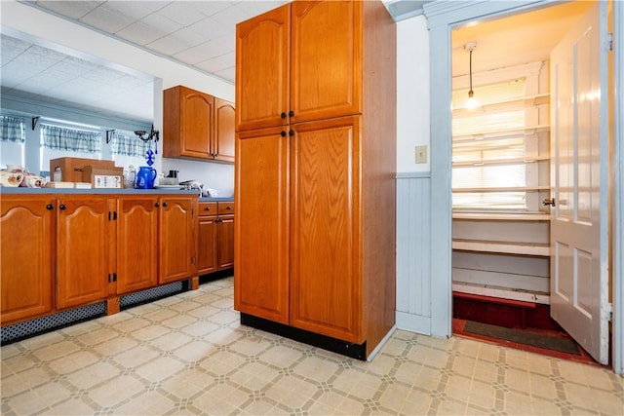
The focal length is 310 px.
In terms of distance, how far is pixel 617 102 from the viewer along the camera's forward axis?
5.14 feet

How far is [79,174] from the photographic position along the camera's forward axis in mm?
2453

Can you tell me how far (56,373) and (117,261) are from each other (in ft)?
2.99

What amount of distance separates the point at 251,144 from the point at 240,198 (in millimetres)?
354

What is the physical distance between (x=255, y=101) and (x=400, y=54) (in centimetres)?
103

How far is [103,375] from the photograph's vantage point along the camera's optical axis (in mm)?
1558

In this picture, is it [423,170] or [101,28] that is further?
[101,28]

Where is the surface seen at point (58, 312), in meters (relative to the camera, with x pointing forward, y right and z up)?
(2.07, -1.66, -0.68)

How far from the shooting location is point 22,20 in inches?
94.6

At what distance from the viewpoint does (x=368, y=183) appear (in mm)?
1703

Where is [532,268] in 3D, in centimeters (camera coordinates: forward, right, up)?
(292, 205, -56)

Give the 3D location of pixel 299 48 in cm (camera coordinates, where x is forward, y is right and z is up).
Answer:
(182, -7, 93)

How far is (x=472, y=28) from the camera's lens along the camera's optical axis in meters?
2.48

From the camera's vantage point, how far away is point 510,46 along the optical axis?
108 inches

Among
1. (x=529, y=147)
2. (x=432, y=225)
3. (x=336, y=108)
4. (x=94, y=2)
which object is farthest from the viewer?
(x=529, y=147)

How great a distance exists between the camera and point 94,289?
2227 millimetres

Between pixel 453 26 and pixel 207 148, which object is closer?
pixel 453 26

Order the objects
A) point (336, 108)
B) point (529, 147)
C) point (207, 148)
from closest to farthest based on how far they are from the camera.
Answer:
point (336, 108)
point (529, 147)
point (207, 148)

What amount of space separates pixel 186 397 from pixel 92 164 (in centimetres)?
196

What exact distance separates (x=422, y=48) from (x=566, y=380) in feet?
6.64

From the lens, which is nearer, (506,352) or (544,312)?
(506,352)

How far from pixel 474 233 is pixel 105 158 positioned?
6.22 meters

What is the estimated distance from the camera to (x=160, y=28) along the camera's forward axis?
283cm
